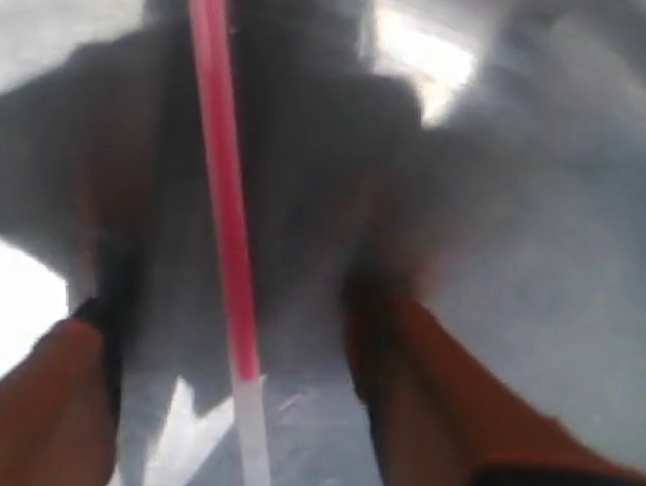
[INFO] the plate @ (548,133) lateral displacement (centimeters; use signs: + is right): 4.3
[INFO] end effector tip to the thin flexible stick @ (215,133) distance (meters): 0.040
